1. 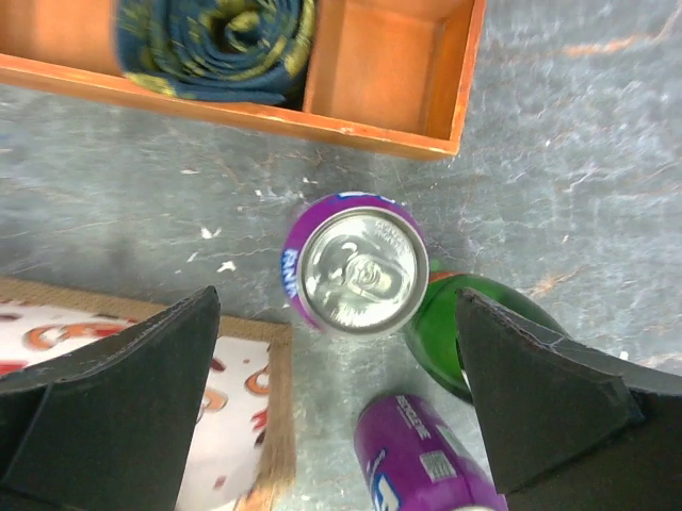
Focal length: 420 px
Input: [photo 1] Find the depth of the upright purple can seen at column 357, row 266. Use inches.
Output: 6.6 inches
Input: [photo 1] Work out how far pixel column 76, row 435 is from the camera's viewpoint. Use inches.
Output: 2.8 inches
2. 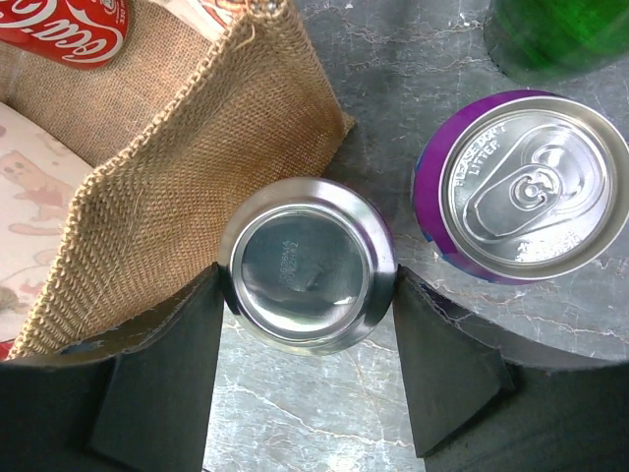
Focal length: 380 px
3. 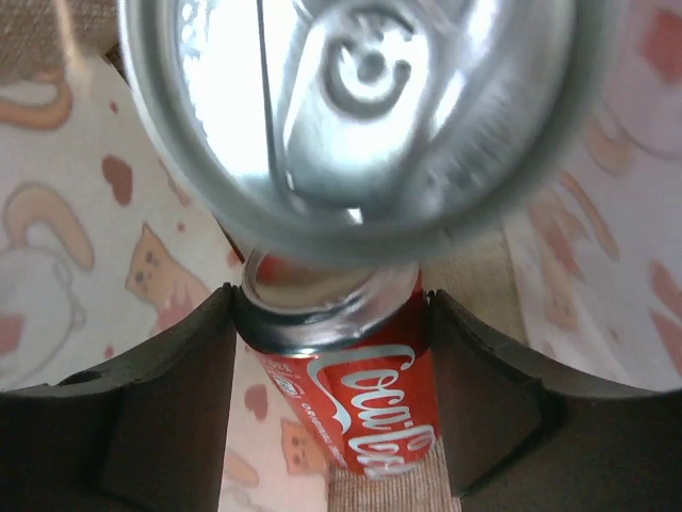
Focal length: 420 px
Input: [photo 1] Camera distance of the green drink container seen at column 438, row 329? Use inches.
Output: 8.5 inches
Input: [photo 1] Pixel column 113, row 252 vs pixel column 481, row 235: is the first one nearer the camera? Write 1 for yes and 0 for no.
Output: 1
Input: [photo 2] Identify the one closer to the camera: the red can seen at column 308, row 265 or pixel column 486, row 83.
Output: the red can seen at column 308, row 265
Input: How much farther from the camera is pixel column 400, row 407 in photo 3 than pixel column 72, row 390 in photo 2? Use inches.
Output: 3.5 inches
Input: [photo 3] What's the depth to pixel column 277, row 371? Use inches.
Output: 5.1 inches
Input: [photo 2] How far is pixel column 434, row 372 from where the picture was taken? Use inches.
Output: 3.8 inches
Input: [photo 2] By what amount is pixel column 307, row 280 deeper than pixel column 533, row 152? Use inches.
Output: 0.8 inches
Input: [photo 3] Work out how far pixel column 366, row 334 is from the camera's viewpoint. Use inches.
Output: 4.6 inches
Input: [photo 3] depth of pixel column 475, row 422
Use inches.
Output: 3.8 inches
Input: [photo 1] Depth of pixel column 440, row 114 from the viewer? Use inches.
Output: 9.9 inches
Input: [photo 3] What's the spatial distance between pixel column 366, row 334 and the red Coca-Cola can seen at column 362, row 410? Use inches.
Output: 1.4 inches
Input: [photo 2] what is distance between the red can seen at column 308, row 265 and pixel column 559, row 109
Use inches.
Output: 3.5 inches
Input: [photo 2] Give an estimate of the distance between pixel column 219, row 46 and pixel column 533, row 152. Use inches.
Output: 3.5 inches
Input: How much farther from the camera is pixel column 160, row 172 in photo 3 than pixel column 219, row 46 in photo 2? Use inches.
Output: 2.7 inches
